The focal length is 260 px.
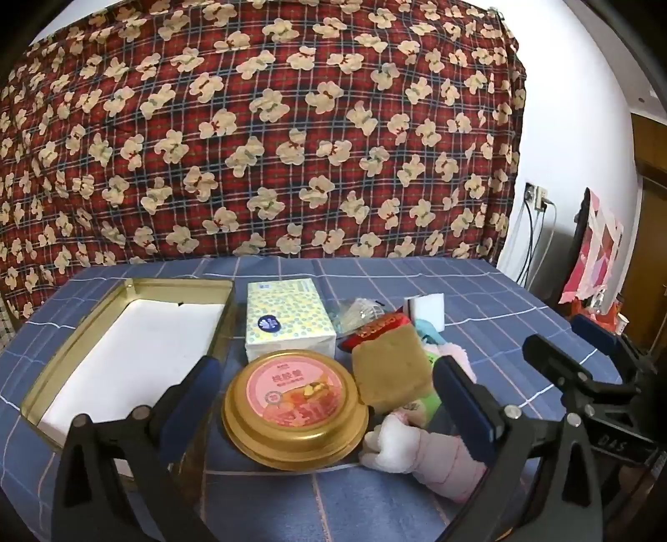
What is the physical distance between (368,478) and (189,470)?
140mm

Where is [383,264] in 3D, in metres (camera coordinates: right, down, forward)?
(0.135, -0.050, 0.591)

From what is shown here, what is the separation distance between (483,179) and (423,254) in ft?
0.979

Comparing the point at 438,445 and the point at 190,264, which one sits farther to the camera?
the point at 190,264

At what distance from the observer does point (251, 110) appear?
39.1 centimetres

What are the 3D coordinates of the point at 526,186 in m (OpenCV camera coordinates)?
(0.712, -0.352, 0.646)

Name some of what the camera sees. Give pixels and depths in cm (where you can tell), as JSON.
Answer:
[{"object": "round gold tin", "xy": [294, 407], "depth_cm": 17.0}, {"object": "tan sponge", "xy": [390, 369], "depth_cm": 19.8}, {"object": "open gold metal box", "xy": [54, 367]}, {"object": "bear-print blanket", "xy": [271, 125], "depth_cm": 41.6}, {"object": "white foam block", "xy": [425, 311], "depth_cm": 31.9}, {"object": "pink-and-white cloth", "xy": [421, 455], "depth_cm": 14.4}]

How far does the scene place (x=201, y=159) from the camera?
1.348 ft

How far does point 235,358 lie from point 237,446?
0.136 meters

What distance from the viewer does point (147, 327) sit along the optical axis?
28.6 centimetres

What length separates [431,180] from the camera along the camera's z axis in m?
0.565

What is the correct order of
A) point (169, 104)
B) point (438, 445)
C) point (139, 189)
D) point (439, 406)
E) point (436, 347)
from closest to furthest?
point (438, 445), point (439, 406), point (436, 347), point (169, 104), point (139, 189)

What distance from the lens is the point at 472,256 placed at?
2.319ft

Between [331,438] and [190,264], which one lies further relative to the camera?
[190,264]

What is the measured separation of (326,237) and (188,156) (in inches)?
14.01

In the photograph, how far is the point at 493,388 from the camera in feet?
0.814

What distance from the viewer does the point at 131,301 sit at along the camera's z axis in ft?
1.063

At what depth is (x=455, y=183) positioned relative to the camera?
570 millimetres
